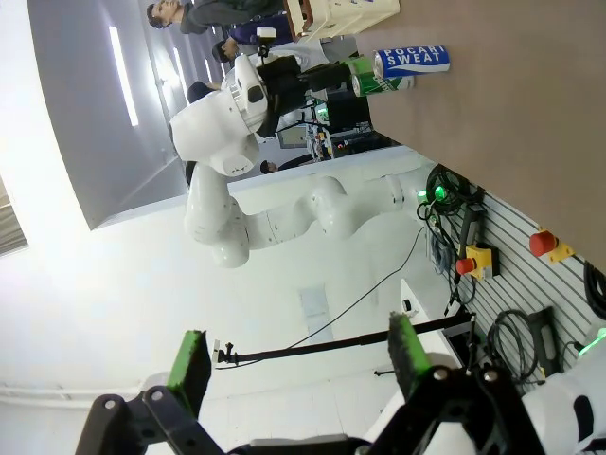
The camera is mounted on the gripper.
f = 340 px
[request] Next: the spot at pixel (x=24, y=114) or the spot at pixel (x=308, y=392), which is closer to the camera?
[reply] the spot at pixel (x=24, y=114)
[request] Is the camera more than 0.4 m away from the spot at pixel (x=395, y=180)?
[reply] yes
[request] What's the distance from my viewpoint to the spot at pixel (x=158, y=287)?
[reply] 2.17 m
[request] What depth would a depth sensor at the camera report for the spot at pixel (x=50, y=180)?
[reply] 1.82 m
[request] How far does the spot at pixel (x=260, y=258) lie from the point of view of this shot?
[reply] 2.13 m
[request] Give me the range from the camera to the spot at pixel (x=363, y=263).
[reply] 2.23 m
